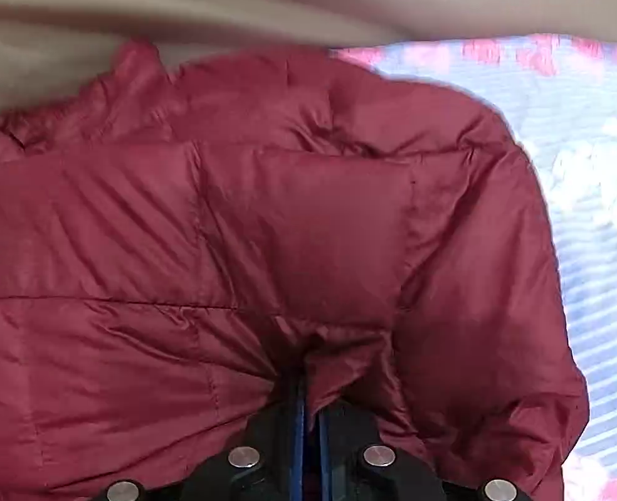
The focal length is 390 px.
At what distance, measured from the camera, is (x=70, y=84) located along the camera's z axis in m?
0.227

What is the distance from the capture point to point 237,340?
124mm

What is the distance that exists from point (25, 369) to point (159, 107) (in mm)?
139

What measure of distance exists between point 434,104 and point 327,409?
0.414ft

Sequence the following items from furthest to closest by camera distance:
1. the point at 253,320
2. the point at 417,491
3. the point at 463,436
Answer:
the point at 253,320, the point at 463,436, the point at 417,491

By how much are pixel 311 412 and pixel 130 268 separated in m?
0.085

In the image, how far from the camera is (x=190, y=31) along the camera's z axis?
0.215 m

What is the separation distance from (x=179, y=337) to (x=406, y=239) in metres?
0.083

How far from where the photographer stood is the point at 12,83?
0.211 metres

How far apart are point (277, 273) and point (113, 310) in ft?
0.205

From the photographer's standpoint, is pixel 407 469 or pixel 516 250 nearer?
pixel 407 469

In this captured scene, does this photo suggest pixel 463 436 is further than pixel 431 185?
No

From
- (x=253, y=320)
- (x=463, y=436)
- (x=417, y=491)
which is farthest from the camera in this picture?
(x=253, y=320)

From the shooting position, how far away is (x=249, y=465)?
69mm

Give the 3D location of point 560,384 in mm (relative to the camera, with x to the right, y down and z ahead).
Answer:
(74, 38, 89)

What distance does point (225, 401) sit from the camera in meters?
0.118

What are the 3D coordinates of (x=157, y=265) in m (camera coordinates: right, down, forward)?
(-0.055, 0.005, 0.131)

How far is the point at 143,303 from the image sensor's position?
0.418 ft

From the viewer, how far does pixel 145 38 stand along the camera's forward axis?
211 millimetres

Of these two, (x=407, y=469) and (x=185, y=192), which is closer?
(x=407, y=469)

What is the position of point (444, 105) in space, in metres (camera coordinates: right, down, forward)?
(0.057, -0.062, 0.147)

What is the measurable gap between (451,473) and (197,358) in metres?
0.089

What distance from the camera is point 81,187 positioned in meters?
0.142
